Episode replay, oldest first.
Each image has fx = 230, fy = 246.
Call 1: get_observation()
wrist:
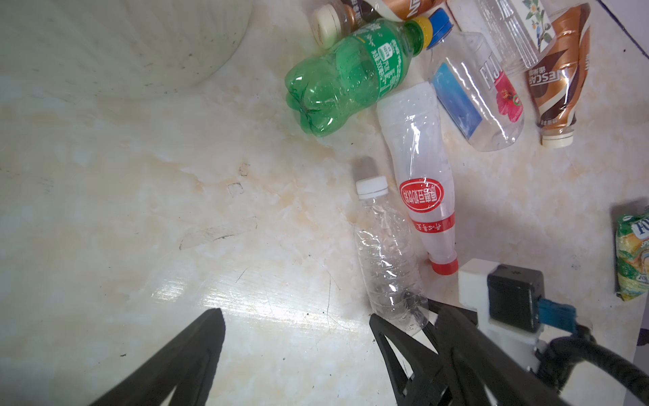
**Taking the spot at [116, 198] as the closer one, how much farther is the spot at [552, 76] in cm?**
10.8 centimeters behind.

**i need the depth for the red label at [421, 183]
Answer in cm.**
Depth: 22.7 centimeters.

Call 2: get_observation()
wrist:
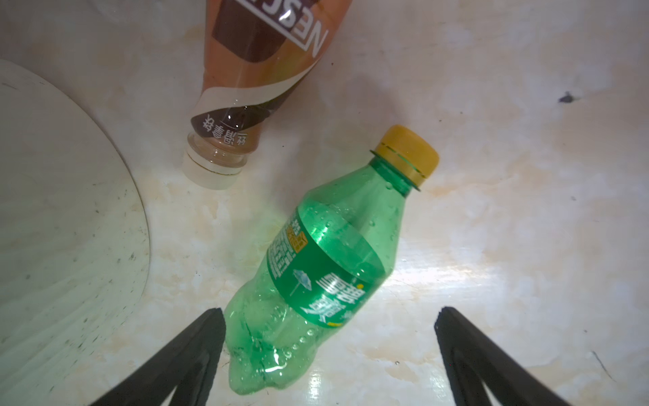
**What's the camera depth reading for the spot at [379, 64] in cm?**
That's 13.6 centimeters.

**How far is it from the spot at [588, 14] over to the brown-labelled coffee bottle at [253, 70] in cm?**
I get 18.3 centimeters.

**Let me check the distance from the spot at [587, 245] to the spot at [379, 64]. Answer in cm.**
Around 18.0 centimeters, point to point.

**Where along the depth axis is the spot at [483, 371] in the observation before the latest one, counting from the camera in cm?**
I'd say 6.7 centimeters.

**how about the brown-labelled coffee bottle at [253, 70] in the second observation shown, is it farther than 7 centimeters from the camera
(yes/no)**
Yes

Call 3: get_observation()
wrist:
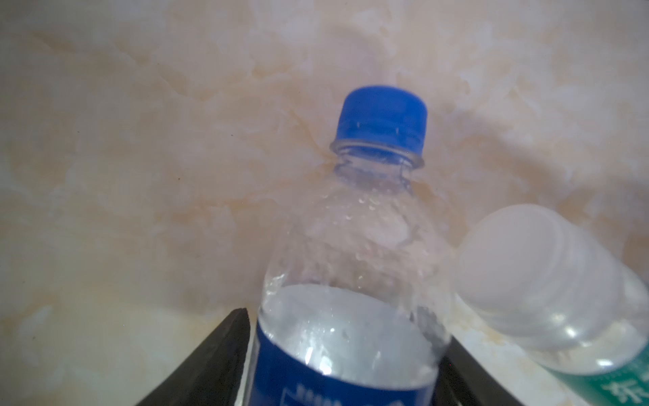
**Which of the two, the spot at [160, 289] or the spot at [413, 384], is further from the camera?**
The spot at [160, 289] is the farther one.

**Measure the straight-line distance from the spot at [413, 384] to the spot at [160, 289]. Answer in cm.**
It's about 11.3 centimeters.

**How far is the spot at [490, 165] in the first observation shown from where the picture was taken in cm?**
The spot at [490, 165] in the first observation shown sits about 32.1 centimeters away.

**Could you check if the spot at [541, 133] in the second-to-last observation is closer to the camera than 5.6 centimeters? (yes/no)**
No

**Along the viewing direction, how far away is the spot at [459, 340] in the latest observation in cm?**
Estimated at 11.0 centimeters.

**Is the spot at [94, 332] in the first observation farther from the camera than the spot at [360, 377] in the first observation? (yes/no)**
No

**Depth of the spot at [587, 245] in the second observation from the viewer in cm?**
About 15.3 centimeters.

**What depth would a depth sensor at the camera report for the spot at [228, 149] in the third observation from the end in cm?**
I'd say 21.5 centimeters.

